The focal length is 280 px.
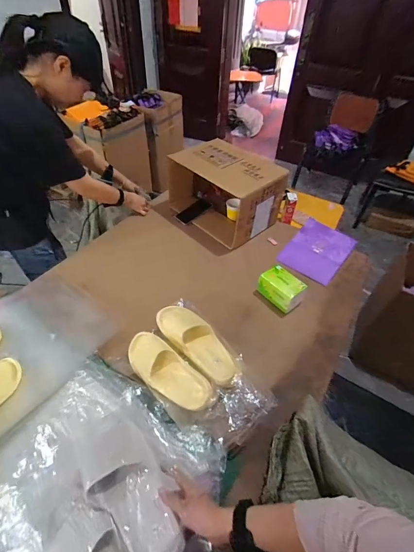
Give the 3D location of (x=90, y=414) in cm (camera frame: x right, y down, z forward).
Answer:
(-25.3, 30.0, 61.9)

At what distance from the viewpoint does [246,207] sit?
93.3 cm

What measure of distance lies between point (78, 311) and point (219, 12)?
7.881 ft

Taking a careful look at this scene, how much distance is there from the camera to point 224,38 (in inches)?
86.43

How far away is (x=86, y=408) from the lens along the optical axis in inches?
24.66

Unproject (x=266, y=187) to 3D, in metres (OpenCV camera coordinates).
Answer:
(0.199, -0.297, 0.961)

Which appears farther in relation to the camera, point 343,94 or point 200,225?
point 343,94

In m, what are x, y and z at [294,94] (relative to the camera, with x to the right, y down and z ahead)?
(0.656, -1.357, 2.130)

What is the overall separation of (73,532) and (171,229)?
2.729 ft

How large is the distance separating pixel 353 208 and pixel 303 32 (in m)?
1.257

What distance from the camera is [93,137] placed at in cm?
165.1

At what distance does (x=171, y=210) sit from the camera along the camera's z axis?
1.203 metres

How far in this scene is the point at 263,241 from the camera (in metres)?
1.096

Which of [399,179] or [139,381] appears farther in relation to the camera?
[399,179]

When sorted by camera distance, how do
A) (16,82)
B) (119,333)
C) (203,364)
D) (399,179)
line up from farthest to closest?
(399,179) → (119,333) → (16,82) → (203,364)

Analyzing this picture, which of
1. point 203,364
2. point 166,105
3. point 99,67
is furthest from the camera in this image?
point 166,105

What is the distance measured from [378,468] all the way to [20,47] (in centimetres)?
131.8

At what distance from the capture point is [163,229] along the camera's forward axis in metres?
1.049

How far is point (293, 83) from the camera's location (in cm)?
213.7

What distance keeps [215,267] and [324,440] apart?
0.586 meters

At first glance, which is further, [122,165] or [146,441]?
[122,165]

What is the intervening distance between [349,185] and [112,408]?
6.959ft

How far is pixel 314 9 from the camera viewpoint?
183.6 centimetres
